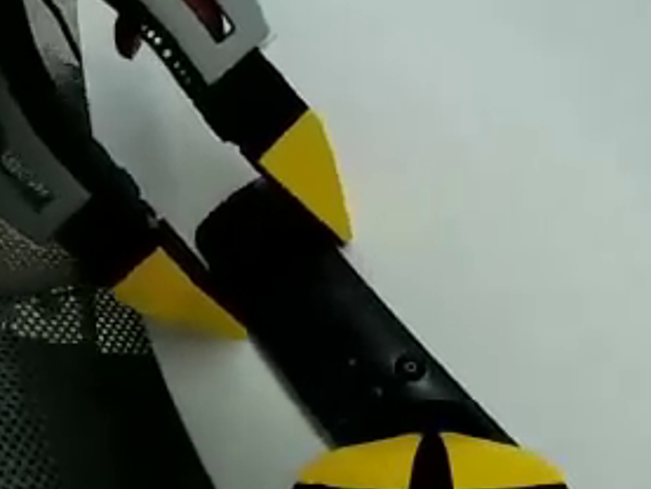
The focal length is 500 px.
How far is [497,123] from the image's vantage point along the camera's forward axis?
0.172 m

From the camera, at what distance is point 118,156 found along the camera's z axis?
222 millimetres

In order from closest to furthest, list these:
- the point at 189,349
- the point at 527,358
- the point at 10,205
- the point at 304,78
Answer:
the point at 10,205, the point at 527,358, the point at 189,349, the point at 304,78

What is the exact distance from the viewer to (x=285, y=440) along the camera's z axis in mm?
153

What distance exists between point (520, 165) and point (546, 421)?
8.9 centimetres

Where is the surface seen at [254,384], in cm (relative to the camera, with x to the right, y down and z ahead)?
(-2.5, 4.7, 16.3)

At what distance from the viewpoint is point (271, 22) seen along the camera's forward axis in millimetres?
227

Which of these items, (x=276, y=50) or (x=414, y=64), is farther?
(x=276, y=50)

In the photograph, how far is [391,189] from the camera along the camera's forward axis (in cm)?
17.5

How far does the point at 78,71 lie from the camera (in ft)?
0.859

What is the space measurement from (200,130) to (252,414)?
4.79 inches

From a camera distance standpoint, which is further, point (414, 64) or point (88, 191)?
point (414, 64)

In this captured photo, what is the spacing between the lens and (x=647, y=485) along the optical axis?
0.375 ft

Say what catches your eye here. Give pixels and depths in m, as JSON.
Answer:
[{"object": "remote", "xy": [353, 335], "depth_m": 0.149}]

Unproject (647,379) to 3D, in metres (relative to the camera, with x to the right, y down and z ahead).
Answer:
(0.097, 0.044, 0.126)

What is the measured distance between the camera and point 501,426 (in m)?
0.136

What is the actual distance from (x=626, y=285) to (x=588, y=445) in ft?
0.175

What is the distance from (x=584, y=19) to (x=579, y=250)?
109mm
